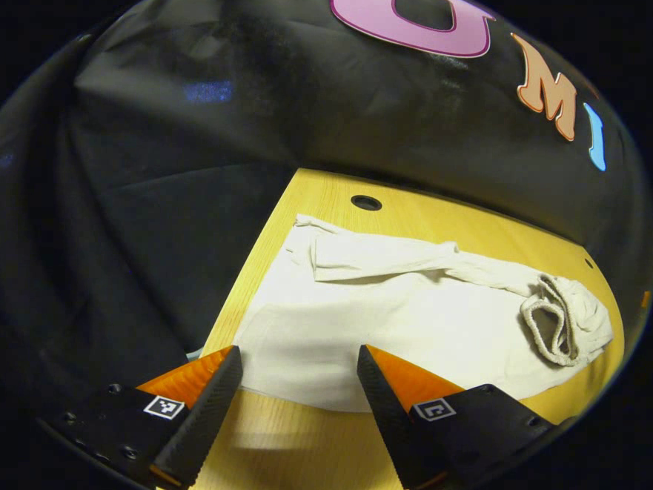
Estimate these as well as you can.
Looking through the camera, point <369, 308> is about 8.0 inches away.
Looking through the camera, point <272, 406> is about 4.8 inches away.
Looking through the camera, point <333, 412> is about 4.8 inches away.
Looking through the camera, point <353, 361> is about 6.2 inches away.
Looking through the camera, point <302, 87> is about 13.1 inches away.
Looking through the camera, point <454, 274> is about 9.8 inches away.
